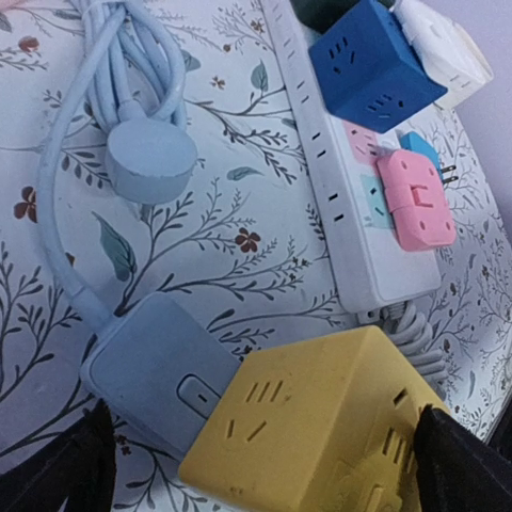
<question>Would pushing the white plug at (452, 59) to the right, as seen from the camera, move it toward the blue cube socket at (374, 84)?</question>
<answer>No</answer>
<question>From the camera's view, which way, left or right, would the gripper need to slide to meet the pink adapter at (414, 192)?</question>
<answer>Right</answer>
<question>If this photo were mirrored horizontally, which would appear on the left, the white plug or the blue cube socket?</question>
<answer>The white plug</answer>
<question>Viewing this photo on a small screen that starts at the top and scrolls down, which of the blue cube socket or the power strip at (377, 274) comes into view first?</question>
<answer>The blue cube socket</answer>
